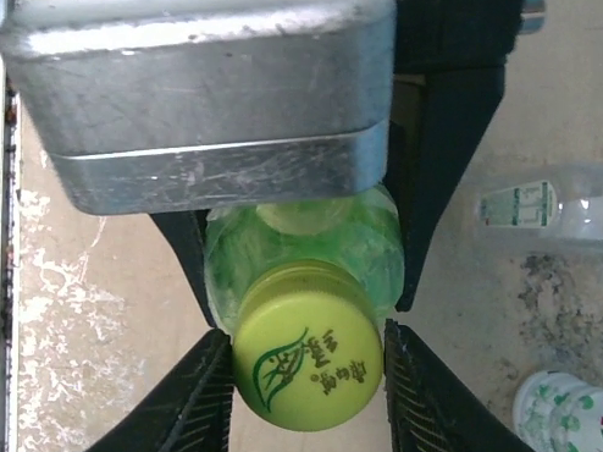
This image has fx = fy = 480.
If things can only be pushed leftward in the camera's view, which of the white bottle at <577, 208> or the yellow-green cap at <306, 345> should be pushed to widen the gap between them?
the yellow-green cap
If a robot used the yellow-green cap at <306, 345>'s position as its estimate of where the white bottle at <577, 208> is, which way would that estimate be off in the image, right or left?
left
